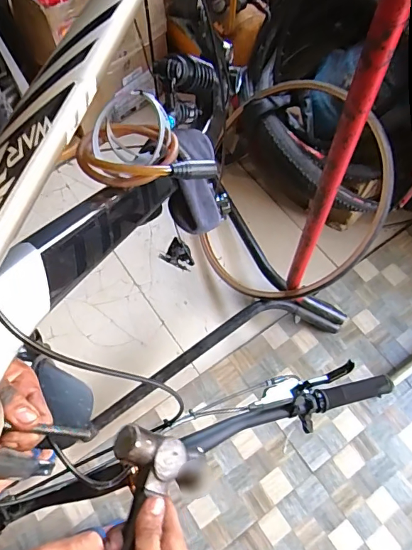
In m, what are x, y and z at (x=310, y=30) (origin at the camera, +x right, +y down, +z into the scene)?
(0.337, -0.784, 1.367)

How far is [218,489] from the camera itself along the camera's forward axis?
114.7cm

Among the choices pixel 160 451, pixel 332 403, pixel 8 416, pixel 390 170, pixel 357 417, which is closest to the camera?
pixel 8 416

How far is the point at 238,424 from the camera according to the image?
0.595 metres

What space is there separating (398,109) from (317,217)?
0.556m

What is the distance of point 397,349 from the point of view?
1.295m

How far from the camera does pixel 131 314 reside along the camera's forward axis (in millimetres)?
1340

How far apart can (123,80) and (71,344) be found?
0.956m

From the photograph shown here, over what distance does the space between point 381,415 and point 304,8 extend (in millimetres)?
1260

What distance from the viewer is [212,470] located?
3.835ft

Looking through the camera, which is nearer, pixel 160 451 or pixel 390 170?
pixel 160 451

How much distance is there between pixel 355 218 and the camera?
147.2 centimetres

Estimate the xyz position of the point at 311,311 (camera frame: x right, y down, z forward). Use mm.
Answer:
(313, 109, 1263)

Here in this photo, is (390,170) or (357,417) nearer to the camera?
(390,170)

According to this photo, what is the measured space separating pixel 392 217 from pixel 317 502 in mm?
940

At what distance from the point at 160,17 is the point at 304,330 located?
1.134 metres

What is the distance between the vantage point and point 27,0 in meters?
1.271

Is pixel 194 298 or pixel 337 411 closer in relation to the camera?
pixel 337 411

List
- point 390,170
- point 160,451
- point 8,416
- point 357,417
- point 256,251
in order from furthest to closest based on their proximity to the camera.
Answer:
point 256,251, point 357,417, point 390,170, point 160,451, point 8,416

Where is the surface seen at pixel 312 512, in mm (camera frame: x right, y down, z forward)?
(281, 625, 1118)

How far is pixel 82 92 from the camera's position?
325 millimetres

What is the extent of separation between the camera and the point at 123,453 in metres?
0.392

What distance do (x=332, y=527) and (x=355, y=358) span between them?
1.500 feet
